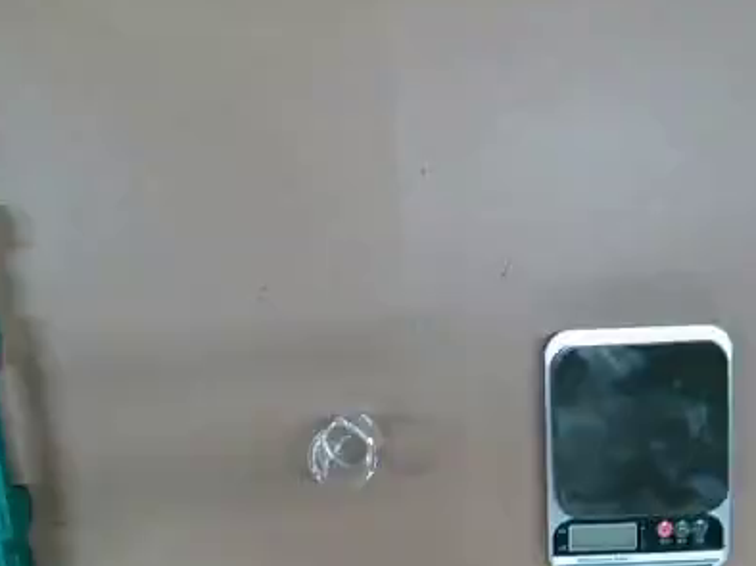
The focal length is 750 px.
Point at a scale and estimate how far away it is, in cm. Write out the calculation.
Location: (634, 398)
Edge pixels: (545, 451), (730, 451)
Span in the image = 730 - 545 = 185 px
Actual span ~ 14.3 cm
Depth = focal length * actual span / span in the image = 750 * 14.3 / 185 = 58.0 cm
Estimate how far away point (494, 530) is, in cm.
61.6
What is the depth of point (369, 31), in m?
0.558
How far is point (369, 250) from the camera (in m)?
0.583
